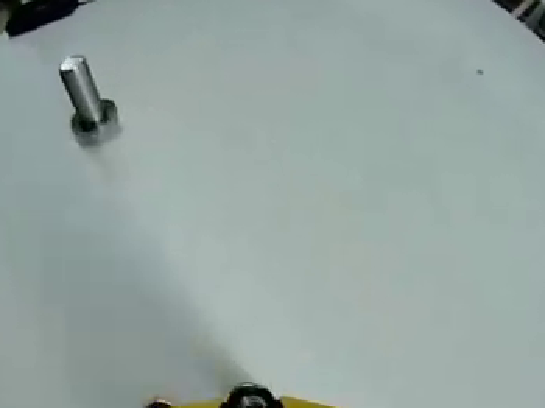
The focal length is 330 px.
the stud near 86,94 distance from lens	18.3 centimeters
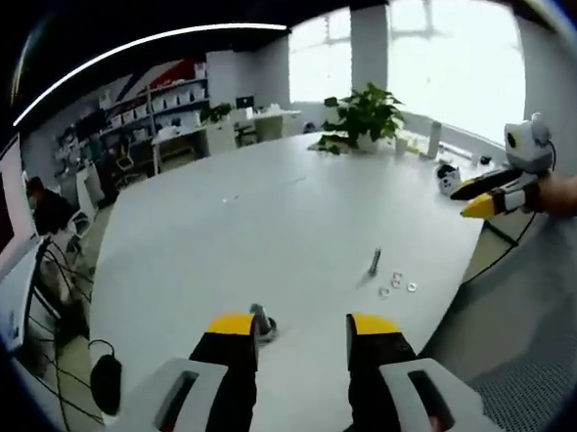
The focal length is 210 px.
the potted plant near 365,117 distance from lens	84.6 centimeters
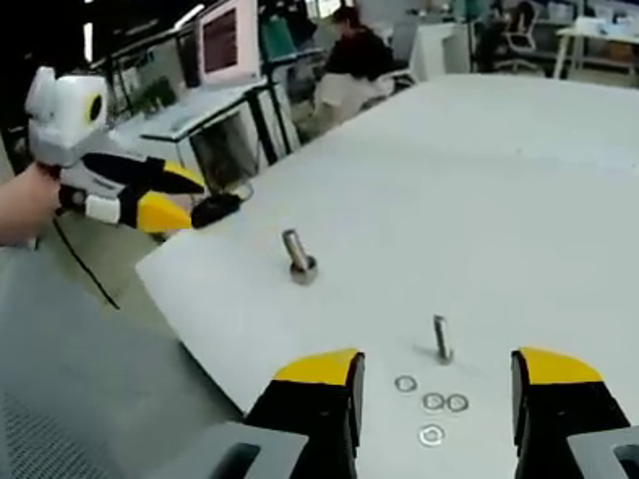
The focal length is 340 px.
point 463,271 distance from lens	36.4 centimeters
